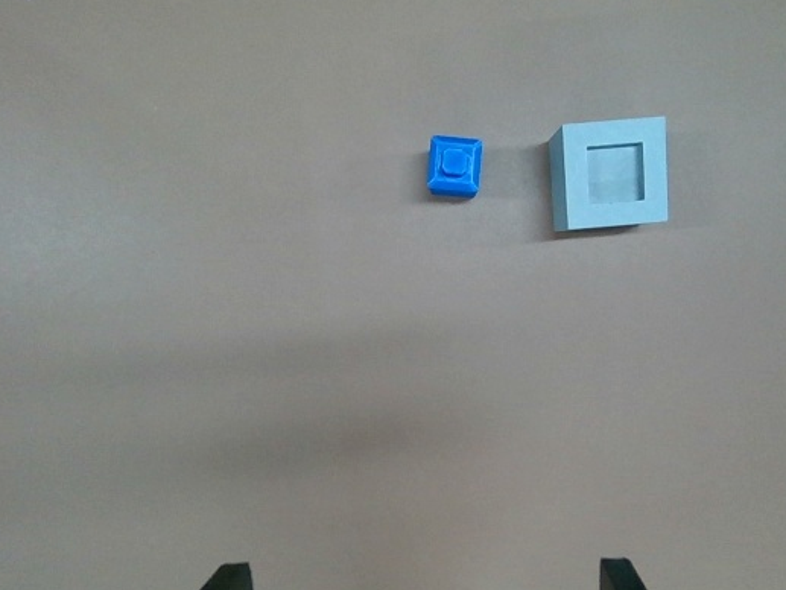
**Question:** How far left or right should I steer the arm to line up with the blue block at x=608, y=164? Answer in a sentence.
**Answer:** The off-center distance of the blue block at x=608, y=164 from the gripper centerline is 0.132 meters to the right.

**Question:** How far must the end effector move forward until its tips are level with the blue block at x=608, y=164? Answer in a sentence.
**Answer:** Depth-wise, along the approach, the blue block at x=608, y=164 lies in front of the fingers by 0.390 meters.

**Question:** What's the image-vertical offset of the blue block at x=608, y=164 from the gripper's line in the wrist camera? Answer in a sentence.
**Answer:** Relative to where the jaws point in the wrist view, the blue block at x=608, y=164 is 0.174 meters up.

